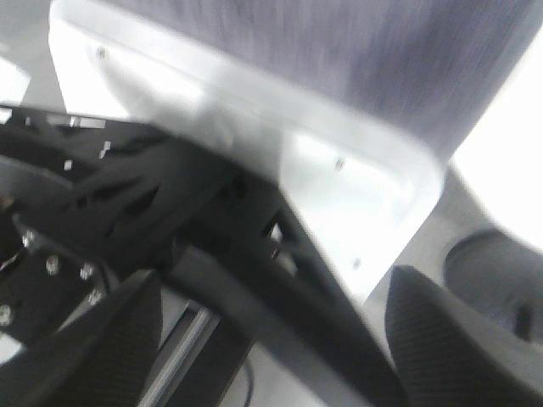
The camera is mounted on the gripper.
The towel near (339,51) has a depth from the camera of 15.1cm.
In the photo, the towel near (339,51) is found to the right of the gripper.
From the wrist cam's viewpoint, getting the tool on the towel near (339,51) means going up.
